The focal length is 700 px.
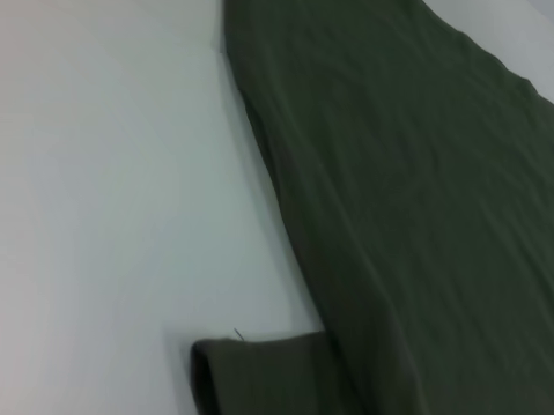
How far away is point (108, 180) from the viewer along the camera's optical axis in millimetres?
239

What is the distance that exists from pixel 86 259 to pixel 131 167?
0.051 m

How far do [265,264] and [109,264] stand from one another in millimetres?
70

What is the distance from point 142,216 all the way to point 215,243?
3.1 cm

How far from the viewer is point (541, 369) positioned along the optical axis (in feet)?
1.166

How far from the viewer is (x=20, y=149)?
0.221 meters

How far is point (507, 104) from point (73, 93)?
432 millimetres

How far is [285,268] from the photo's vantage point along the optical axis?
274mm

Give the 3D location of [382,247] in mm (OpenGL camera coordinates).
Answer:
(49, -19, -328)

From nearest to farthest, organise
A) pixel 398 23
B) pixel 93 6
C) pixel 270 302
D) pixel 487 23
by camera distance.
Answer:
pixel 270 302, pixel 93 6, pixel 398 23, pixel 487 23

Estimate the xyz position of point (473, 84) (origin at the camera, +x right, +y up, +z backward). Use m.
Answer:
(0.155, 0.097, -0.572)

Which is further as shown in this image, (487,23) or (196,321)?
(487,23)

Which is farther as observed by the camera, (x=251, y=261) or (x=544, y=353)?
(x=544, y=353)

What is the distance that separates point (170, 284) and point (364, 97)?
0.764ft

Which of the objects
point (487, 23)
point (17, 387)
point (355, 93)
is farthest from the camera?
point (487, 23)

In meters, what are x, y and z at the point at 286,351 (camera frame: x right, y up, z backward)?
(0.003, -0.050, -0.244)

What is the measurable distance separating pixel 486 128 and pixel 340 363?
1.077 ft

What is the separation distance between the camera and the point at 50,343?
18.5 cm

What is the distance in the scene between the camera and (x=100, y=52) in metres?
0.282

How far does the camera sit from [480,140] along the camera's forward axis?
20.00 inches

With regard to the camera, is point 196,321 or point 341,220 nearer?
point 196,321

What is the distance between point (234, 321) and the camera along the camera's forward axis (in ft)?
0.777

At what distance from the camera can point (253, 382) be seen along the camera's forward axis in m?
0.226
